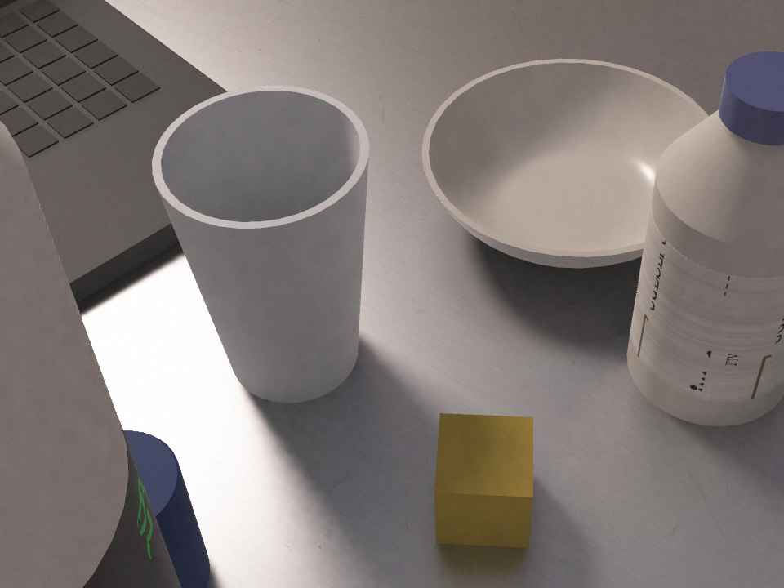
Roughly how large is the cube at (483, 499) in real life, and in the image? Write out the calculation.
Real size ≈ 4.5 cm
Edge pixels: (481, 545), (487, 415)
Size in pixels = √((487 − 481)² + (545 − 415)²) = 130 px
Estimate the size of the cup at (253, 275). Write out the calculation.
Real size ≈ 11.7 cm
Edge pixels: (247, 389), (264, 86)
Size in pixels = √((264 − 247)² + (389 − 86)²) = 303 px
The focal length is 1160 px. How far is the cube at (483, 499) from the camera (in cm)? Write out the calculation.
Depth = focal length × real size / size in pixels = 1160 × 4.5 / 130 = 40.2 cm
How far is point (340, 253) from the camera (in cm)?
39.5
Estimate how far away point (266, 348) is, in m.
0.42
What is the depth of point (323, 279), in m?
0.40
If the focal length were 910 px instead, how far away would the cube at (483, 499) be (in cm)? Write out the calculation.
Depth = focal length × real size / size in pixels = 910 × 4.5 / 130 = 31.5 cm
